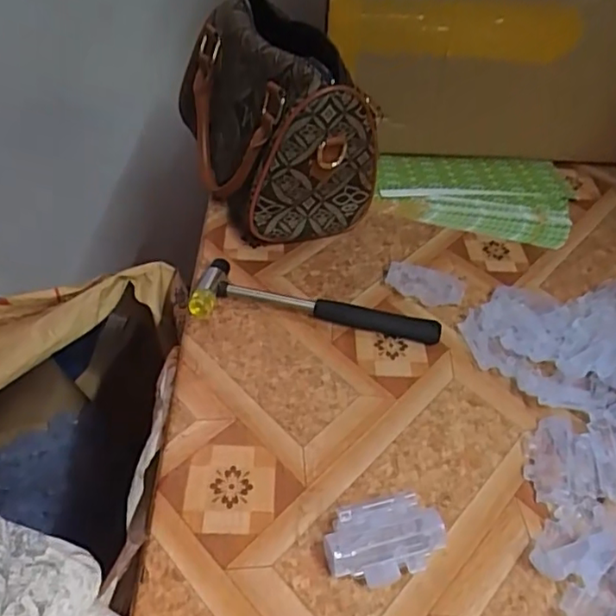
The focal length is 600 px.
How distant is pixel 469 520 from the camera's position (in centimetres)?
39.6

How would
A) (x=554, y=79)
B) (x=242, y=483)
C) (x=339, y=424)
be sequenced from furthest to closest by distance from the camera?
1. (x=554, y=79)
2. (x=339, y=424)
3. (x=242, y=483)

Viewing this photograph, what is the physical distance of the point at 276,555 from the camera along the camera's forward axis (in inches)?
14.54

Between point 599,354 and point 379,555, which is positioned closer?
point 379,555

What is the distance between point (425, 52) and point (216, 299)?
0.369 meters

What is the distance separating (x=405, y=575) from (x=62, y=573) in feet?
0.637

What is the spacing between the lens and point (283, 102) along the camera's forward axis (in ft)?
1.772

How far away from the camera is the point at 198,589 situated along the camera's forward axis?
13.86 inches

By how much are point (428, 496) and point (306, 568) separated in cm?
9.8

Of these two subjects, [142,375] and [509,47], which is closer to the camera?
[509,47]

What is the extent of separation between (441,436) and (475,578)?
104 millimetres

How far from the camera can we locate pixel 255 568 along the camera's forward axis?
1.191ft

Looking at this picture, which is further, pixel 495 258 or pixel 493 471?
pixel 495 258

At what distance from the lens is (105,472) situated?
1212 millimetres

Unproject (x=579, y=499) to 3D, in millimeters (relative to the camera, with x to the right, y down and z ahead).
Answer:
(180, 127, 402)

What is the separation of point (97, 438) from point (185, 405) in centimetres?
83.5

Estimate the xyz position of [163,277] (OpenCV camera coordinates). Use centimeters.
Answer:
(-16.8, -3.6, 70.2)

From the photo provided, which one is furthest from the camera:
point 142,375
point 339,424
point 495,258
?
point 142,375

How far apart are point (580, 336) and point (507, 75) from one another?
34.8 cm

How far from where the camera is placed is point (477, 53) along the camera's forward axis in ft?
2.185

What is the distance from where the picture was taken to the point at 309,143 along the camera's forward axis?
526 mm

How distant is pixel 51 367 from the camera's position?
1.178 metres

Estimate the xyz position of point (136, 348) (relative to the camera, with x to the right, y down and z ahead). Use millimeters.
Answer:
(-305, 71, 1077)
